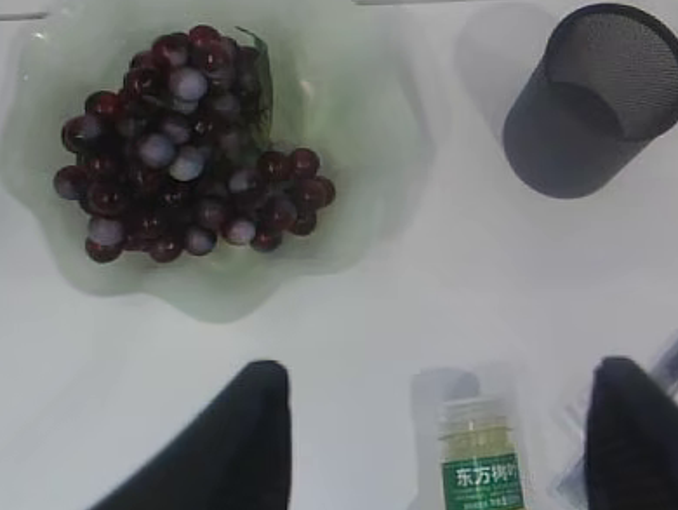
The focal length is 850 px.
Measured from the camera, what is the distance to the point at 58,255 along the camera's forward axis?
1.506 ft

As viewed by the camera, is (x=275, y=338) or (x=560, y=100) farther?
(x=275, y=338)

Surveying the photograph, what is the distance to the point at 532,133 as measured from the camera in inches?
19.21

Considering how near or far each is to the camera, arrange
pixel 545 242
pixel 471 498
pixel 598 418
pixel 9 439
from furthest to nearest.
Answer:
pixel 545 242, pixel 9 439, pixel 471 498, pixel 598 418

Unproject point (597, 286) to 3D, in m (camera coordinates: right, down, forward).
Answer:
(0.160, 0.020, 0.521)

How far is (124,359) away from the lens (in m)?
0.495

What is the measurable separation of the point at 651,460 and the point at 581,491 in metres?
0.429

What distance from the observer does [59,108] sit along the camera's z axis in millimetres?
487

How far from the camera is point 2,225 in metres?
0.510

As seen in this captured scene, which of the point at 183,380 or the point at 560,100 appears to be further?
the point at 183,380

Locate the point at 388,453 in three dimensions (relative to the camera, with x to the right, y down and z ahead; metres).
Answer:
(0.028, 0.111, 0.490)

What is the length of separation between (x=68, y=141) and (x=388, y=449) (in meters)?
0.237

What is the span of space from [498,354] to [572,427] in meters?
0.060

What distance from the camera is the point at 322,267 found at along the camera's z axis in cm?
46.6

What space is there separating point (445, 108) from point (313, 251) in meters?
0.138

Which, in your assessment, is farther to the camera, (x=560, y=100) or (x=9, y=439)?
(x=9, y=439)

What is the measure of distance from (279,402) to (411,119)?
0.390m

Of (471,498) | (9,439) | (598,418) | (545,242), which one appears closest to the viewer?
(598,418)

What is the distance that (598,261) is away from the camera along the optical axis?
525 mm

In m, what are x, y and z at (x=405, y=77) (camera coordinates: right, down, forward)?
(0.043, -0.115, 0.548)

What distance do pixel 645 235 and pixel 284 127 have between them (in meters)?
0.239

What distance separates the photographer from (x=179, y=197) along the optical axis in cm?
47.3

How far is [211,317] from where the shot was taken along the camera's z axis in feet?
1.462
